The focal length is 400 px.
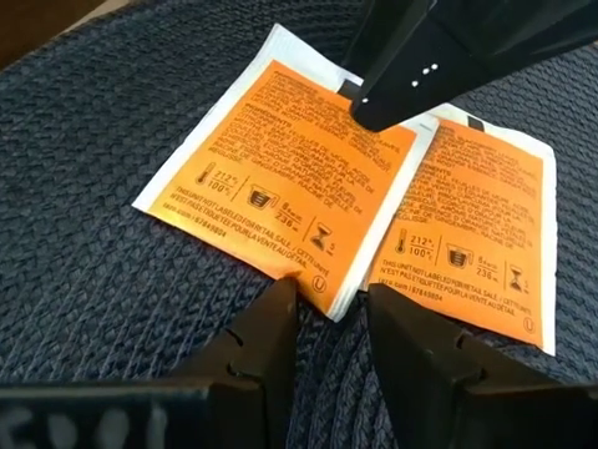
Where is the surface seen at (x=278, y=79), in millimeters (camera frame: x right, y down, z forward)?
(-6, -43, 119)

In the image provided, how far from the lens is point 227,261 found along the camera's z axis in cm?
9.5

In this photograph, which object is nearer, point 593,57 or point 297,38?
point 297,38

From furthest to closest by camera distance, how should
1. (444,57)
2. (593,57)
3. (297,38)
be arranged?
(593,57) > (297,38) > (444,57)

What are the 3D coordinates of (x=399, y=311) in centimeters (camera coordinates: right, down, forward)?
(2.2, 1.9, 8.7)

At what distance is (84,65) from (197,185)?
44 millimetres

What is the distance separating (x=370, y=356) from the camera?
0.10 meters

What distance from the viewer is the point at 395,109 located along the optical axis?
11.5 centimetres

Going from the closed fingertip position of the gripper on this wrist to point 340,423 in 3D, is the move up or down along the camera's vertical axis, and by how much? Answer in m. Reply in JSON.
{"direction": "down", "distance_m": 0.024}

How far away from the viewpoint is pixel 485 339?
108 millimetres

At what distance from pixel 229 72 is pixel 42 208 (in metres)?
0.06

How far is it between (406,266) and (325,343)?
0.03 m

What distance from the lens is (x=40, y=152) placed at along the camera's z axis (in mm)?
94

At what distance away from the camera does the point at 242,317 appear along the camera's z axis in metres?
0.08

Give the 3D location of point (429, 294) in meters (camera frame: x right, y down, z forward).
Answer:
(0.034, 0.018, 0.105)

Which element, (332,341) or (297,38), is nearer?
(332,341)

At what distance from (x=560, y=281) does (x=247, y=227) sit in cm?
9.4

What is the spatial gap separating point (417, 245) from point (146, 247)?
0.07m

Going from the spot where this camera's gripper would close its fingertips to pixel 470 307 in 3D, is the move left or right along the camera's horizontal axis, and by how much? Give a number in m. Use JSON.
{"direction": "right", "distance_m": 0.036}

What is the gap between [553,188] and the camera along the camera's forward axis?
13.2 cm

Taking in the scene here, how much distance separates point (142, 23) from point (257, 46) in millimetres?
33

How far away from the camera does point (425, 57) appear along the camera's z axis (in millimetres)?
104

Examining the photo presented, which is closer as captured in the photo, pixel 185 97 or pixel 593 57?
pixel 185 97

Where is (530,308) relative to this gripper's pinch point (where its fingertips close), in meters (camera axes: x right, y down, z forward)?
(0.055, 0.004, 0.004)

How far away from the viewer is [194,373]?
6.0 centimetres

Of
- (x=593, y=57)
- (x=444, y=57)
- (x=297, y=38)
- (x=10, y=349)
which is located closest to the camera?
(x=10, y=349)

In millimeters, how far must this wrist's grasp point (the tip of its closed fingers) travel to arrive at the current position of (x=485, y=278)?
43
